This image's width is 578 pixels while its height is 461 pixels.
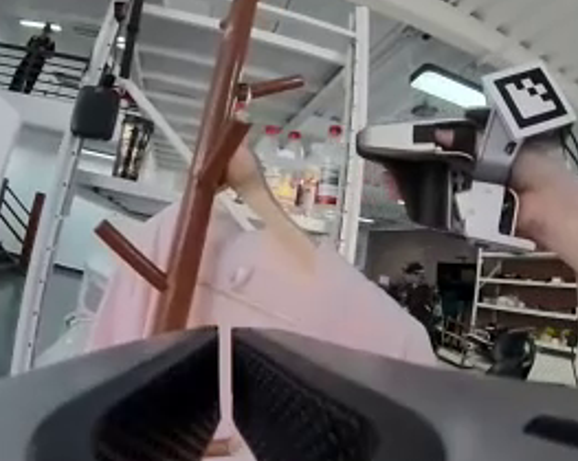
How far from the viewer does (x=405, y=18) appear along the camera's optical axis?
5.427 feet

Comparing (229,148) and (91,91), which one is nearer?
(229,148)

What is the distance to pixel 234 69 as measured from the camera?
0.336 m

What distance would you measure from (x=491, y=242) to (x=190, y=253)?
0.275 metres

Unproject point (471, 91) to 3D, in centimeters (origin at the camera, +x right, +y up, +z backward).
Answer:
(125.0, 88.2, -201.7)

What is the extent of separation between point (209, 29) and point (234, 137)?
611mm

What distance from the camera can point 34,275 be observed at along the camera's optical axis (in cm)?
49.9

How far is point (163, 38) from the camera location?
0.743 meters

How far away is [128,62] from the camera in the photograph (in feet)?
1.794

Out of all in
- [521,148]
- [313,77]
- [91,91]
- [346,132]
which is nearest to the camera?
[521,148]

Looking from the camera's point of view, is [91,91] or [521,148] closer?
[521,148]

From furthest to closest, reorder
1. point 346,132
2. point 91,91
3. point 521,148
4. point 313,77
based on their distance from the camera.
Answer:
point 313,77
point 346,132
point 91,91
point 521,148

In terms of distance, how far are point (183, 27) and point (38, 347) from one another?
2.606 feet

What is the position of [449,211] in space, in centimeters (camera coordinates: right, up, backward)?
(15.5, 1.5, -31.5)

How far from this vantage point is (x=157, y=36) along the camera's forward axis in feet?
2.404

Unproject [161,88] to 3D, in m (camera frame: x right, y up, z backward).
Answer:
(-0.449, 0.504, -1.054)

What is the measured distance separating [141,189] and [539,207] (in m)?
0.621

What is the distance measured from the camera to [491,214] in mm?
277

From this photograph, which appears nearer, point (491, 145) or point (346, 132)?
point (491, 145)

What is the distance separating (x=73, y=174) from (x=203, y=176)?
0.387 metres

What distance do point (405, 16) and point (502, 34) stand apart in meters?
0.813

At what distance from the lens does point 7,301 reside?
2751 millimetres

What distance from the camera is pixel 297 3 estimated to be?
6.078 feet
